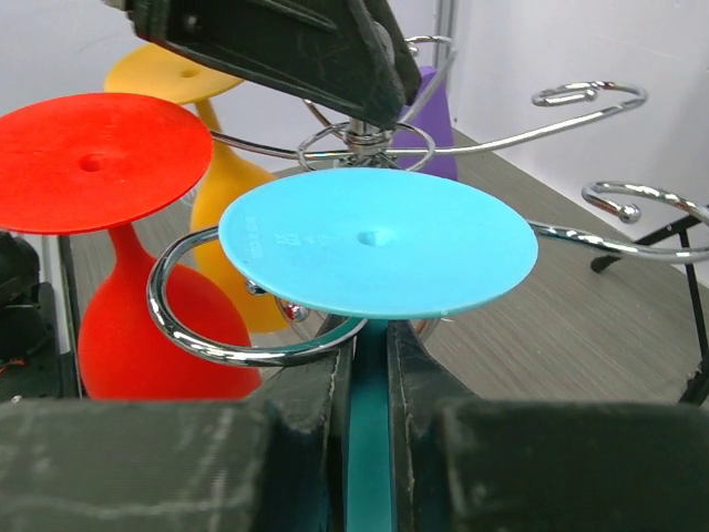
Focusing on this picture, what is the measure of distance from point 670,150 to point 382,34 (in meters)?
0.599

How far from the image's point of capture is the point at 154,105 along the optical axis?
177 millimetres

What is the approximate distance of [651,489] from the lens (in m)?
0.030

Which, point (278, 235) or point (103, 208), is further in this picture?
point (103, 208)

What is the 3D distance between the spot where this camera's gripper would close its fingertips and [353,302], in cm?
6.0

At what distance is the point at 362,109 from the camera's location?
0.167 meters

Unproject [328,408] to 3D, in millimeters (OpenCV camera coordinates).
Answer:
(-4, 22, 76)

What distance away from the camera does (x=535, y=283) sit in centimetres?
60.4

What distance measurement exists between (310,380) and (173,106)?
0.130 meters

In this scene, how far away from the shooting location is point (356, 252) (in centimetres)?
11.0

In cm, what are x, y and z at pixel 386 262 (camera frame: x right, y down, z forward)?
(0.7, -0.1, 10.6)

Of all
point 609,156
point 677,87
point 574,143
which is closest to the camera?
point 677,87

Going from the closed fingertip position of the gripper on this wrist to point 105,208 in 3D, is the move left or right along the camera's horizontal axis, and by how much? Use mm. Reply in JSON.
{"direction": "left", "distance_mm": 73}

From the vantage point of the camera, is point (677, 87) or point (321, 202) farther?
point (677, 87)

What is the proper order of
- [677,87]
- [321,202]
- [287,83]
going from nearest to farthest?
[321,202] → [287,83] → [677,87]

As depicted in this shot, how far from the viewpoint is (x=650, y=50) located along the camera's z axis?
0.589 m

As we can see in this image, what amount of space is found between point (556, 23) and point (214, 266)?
2.202ft

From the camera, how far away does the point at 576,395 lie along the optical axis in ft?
1.555

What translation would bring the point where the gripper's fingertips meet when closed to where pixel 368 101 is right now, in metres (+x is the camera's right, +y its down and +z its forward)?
(-0.001, -0.074, 0.017)

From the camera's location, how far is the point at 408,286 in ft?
0.316

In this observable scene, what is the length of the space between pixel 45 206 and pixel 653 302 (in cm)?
63.5

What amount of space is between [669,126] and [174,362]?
2.179ft

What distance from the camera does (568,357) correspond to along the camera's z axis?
0.511 metres

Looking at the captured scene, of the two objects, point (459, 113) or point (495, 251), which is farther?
point (459, 113)

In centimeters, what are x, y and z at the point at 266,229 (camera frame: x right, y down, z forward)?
(-2.1, -0.8, 11.5)

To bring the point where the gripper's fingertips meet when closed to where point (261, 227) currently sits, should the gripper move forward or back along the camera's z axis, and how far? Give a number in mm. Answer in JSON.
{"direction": "back", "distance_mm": 35}

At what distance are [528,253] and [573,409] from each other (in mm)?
77
